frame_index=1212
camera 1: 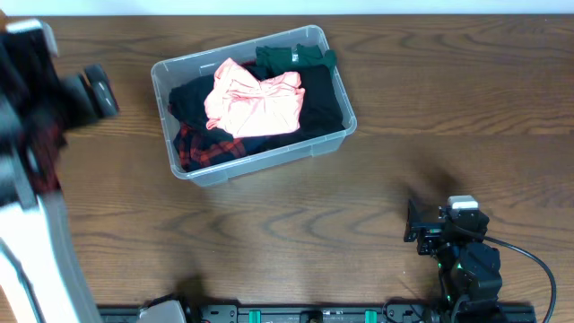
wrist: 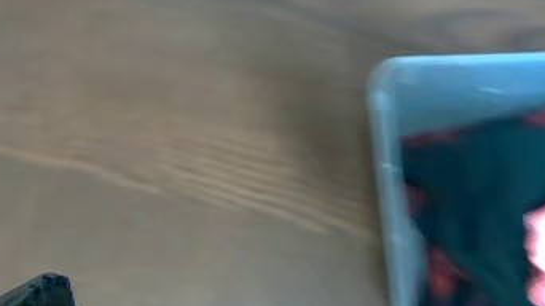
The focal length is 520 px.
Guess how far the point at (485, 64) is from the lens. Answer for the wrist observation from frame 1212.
From where the picture was taken, the point at (485, 64) is about 15.5 inches away.

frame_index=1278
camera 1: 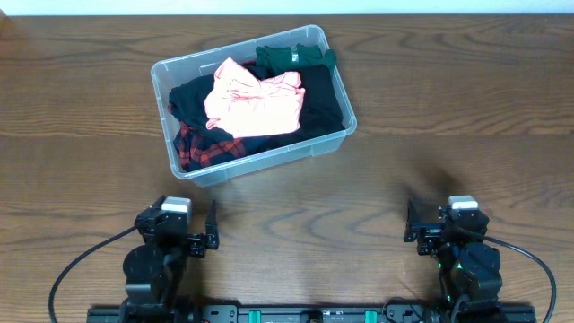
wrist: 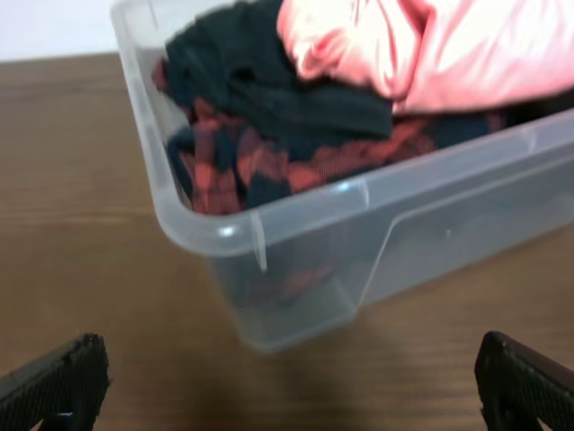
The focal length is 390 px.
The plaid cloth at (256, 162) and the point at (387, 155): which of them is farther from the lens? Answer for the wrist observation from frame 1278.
Of the plaid cloth at (256, 162) and the point at (387, 155), the one with the larger depth is the point at (387, 155).

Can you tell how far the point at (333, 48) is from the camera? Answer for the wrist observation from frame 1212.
The photo places the point at (333, 48) at a depth of 21.7 inches.

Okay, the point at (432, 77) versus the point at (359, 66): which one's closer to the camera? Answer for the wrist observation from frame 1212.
Of the point at (432, 77) and the point at (359, 66), the camera is closer to the point at (432, 77).

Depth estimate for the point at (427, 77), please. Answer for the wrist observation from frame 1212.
The point at (427, 77) is at a depth of 15.8 inches.

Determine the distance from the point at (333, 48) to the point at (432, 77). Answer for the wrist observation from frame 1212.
The Euclidean distance from the point at (333, 48) to the point at (432, 77) measures 6.7 inches.

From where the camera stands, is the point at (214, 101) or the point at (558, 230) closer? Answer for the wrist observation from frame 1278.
Comparing how far the point at (214, 101) and the point at (558, 230) are from the camera, the nearer is the point at (214, 101).

